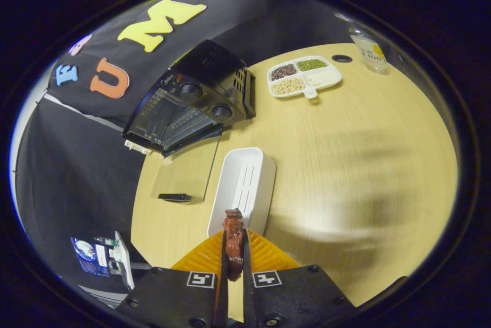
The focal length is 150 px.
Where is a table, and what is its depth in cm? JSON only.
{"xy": [354, 164], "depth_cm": 15.4}
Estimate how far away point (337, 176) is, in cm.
16.6
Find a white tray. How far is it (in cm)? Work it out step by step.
Location: (243, 188)
Opposite edges: (217, 188), (270, 199)
Apparent span = √((270 − 217)² + (199 − 188)²) = 54 px
True span ≈ 8.1 cm
Distance from the camera = focal length × true span / apparent span = 150 × 8.1 / 54 = 22.5 cm
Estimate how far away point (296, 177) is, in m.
0.205
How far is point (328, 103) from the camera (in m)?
0.201
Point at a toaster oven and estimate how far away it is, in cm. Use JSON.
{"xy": [194, 101], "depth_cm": 22.8}
